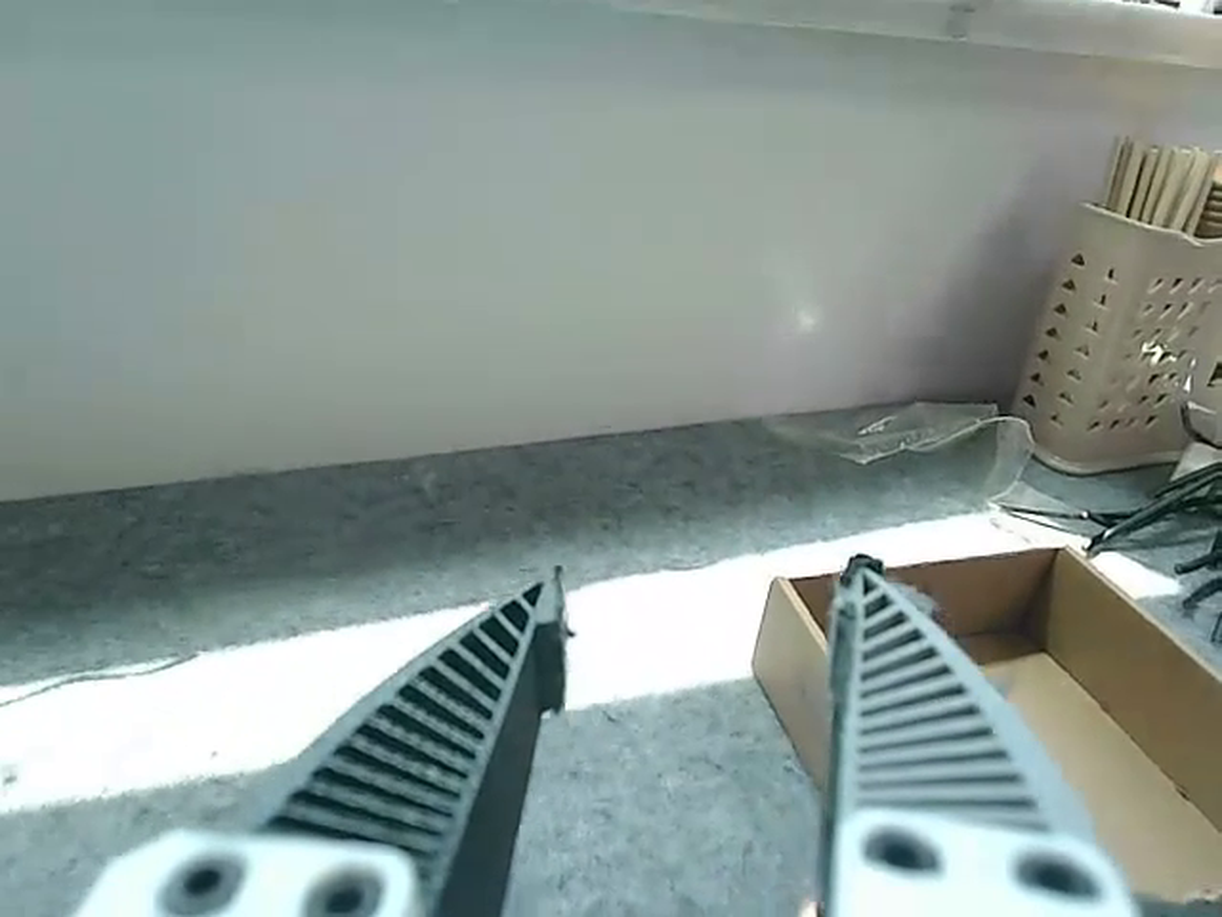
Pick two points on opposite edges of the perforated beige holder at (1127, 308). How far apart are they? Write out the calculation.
Physical size ≈ 15.6 cm
Edges: (1084, 472), (1165, 230)
Apparent size = √((1165 - 1084)² + (472 - 230)²) = 255 px
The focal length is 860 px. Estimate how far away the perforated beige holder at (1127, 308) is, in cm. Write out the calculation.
Distance from the camera = focal length × physical size / apparent size = 860 × 15.6 / 255 = 52.6 cm
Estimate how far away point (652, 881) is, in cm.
28.7
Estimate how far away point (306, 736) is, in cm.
32.4
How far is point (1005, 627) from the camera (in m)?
0.412
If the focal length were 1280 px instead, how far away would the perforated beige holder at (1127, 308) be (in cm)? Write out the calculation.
Distance from the camera = focal length × physical size / apparent size = 1280 × 15.6 / 255 = 78.3 cm
